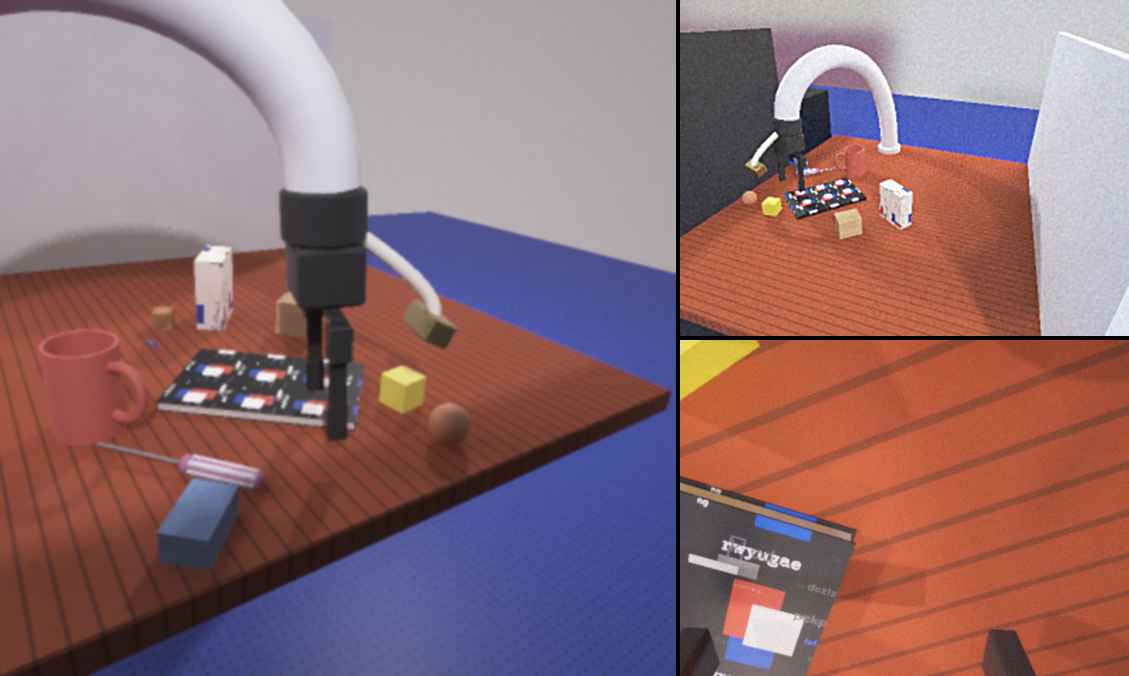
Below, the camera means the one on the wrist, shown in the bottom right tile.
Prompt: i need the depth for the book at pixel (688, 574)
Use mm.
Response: It's 106 millimetres away.

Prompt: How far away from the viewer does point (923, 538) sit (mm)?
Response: I'd estimate 119 millimetres.

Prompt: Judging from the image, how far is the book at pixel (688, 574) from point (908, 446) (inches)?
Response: Roughly 3.4 inches in a straight line.

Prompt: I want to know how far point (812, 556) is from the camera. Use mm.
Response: 107 millimetres, roughly.

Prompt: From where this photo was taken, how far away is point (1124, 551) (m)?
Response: It's about 0.129 metres away.

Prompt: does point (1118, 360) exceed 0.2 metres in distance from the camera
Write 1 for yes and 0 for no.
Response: 0

